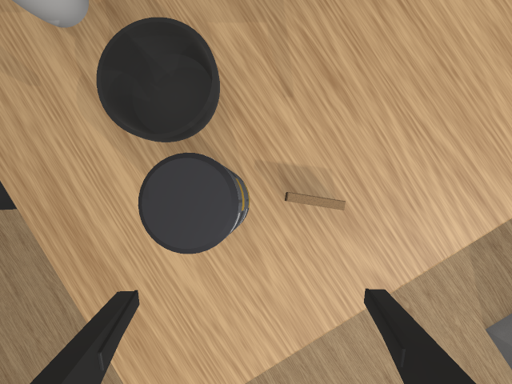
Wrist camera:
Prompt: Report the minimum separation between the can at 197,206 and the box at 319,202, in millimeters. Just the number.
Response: 34

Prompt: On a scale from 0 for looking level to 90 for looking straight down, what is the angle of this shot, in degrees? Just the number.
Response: 87

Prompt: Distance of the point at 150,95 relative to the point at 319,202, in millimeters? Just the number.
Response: 197

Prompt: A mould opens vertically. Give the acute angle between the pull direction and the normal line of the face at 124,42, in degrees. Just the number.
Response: 88

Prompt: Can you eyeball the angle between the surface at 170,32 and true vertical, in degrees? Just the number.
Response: 4

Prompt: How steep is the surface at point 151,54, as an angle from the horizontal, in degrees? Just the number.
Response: 72

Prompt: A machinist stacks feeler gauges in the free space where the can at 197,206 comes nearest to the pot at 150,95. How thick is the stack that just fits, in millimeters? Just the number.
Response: 29

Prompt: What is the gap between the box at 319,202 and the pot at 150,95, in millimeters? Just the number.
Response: 97

